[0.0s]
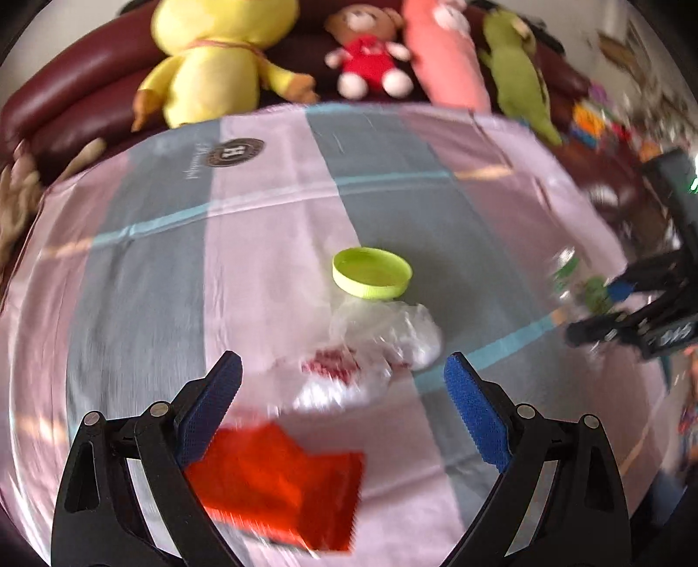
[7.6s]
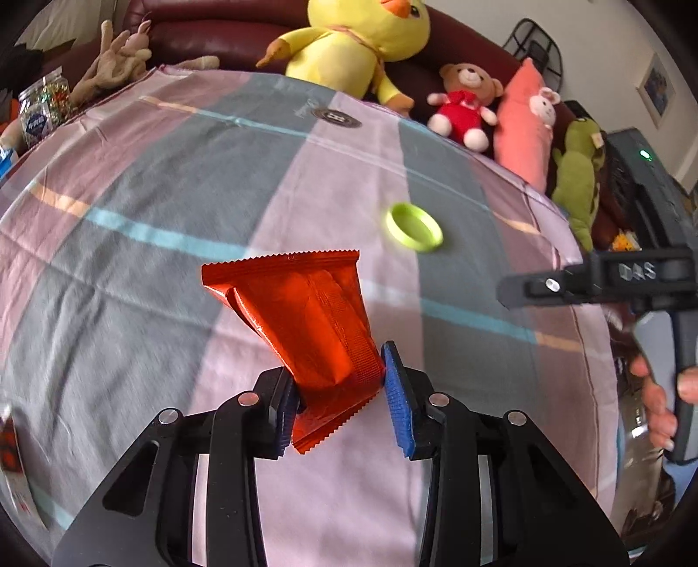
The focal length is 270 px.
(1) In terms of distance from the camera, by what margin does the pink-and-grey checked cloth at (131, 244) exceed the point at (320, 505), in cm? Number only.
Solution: 4.5
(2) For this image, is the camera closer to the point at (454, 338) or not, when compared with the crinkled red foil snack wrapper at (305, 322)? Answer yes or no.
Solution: no
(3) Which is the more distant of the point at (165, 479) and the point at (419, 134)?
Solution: point at (419, 134)
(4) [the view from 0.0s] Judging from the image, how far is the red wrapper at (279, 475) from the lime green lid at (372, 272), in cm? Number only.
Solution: 14.8
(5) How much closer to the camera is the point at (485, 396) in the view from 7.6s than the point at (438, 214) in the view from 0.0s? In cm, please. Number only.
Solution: 8.4
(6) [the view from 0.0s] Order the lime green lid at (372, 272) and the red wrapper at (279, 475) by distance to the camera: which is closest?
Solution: red wrapper
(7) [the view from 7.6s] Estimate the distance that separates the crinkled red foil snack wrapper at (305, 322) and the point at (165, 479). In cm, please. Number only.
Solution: 7.6
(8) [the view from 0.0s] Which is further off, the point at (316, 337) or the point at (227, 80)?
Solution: point at (227, 80)
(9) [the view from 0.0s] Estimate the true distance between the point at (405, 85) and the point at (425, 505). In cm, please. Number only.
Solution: 72.4
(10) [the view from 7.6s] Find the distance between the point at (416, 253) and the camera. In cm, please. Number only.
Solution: 23.2
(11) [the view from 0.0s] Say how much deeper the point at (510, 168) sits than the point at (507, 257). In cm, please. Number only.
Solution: 9.8
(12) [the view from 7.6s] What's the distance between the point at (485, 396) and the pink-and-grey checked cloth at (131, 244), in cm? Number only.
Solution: 28.5
